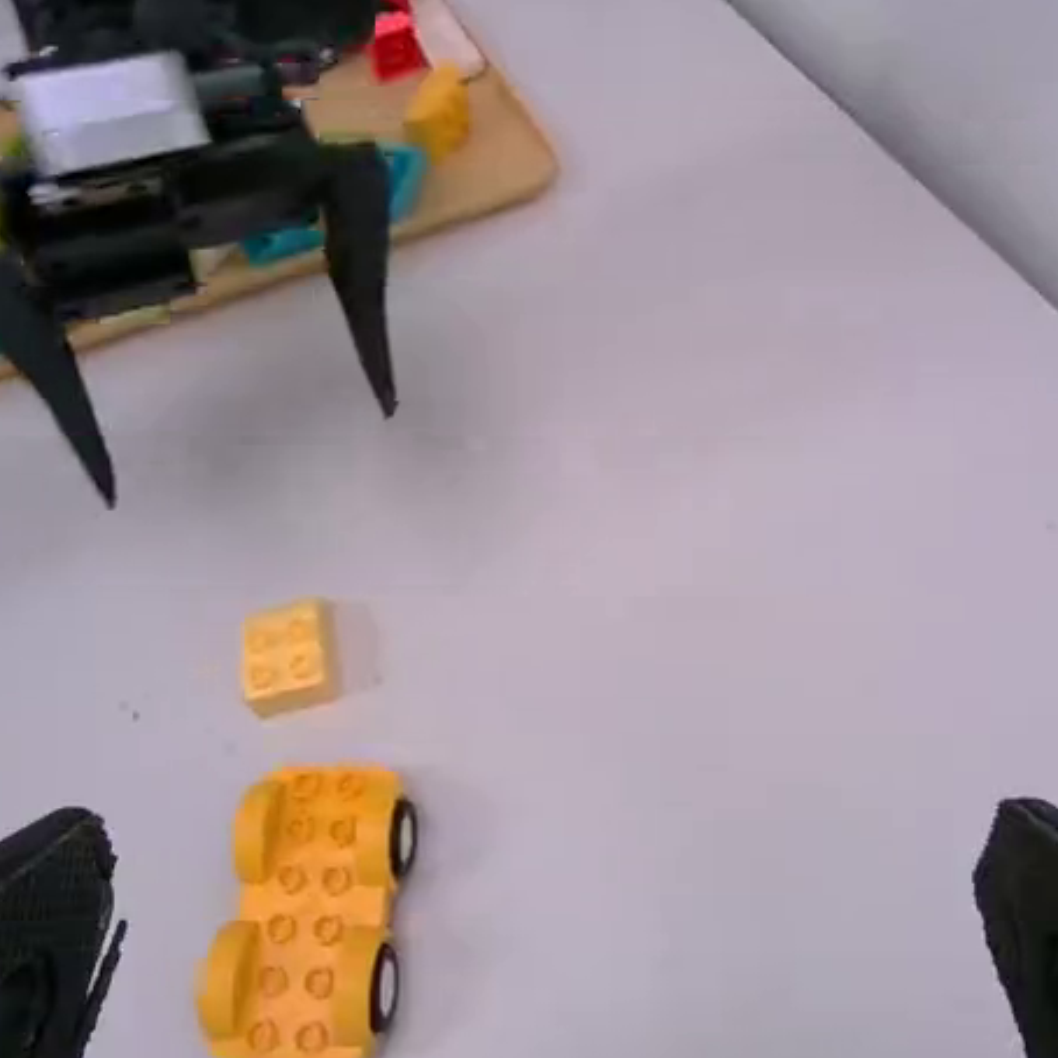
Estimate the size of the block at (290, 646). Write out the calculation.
Physical size ≈ 4.2 cm
Edge pixels: (290, 604), (290, 709)
Apparent size = 709 − 604 = 105 px
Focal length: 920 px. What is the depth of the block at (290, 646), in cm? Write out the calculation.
Distance = focal length × physical size / apparent size = 920 × 4.2 / 105 = 36.8 cm
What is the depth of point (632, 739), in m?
0.351
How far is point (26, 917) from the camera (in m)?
0.080
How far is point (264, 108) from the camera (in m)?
0.288
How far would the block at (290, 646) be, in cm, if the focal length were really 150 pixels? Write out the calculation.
Distance = focal length × physical size / apparent size = 150 × 4.2 / 105 = 6.0 cm
